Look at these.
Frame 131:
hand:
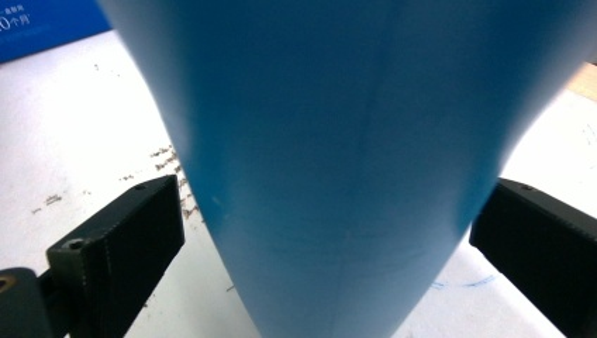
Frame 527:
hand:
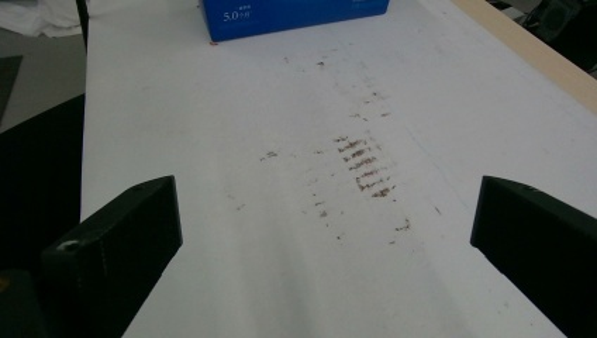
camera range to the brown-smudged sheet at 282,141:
29.2 cm
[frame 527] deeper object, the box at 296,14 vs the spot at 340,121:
the box at 296,14
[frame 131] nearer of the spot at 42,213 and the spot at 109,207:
the spot at 109,207
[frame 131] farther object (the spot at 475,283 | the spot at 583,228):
the spot at 475,283
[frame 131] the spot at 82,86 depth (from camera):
25.5 cm
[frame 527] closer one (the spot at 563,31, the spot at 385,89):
the spot at 385,89
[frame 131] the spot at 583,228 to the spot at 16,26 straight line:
39.2 cm
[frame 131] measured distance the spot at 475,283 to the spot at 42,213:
24.1 cm
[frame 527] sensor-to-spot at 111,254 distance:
6.3 cm
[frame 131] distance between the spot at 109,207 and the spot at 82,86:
24.0 cm
